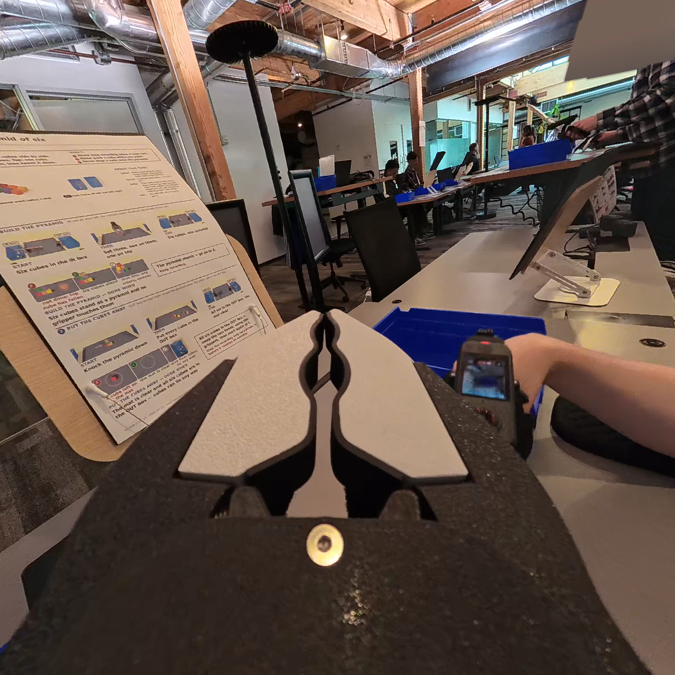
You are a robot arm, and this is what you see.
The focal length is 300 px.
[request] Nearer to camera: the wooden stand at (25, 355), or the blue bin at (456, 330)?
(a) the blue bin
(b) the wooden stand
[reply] (b)
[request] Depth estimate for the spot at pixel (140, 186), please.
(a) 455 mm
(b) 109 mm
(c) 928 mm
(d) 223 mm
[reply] (a)
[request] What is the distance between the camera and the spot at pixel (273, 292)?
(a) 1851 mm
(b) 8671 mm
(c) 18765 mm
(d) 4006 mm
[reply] (d)
